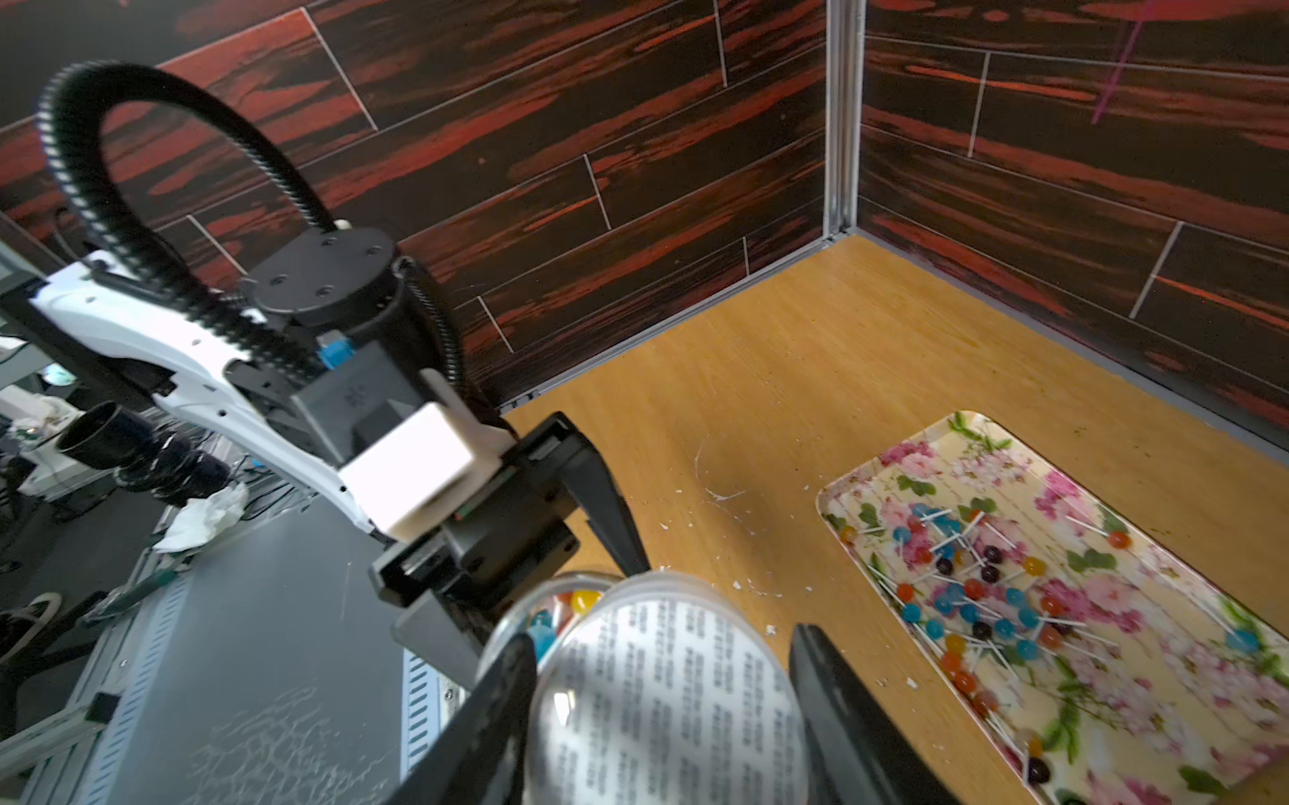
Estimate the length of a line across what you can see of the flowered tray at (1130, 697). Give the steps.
Real span ≈ 21.1 cm
Edge pixels: (960, 696), (1156, 544)
Span in pixels = √((1156 − 960)² + (696 − 544)²) = 248 px
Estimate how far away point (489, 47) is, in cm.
53.4
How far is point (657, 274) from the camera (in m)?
0.79
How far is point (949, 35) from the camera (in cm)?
52.8
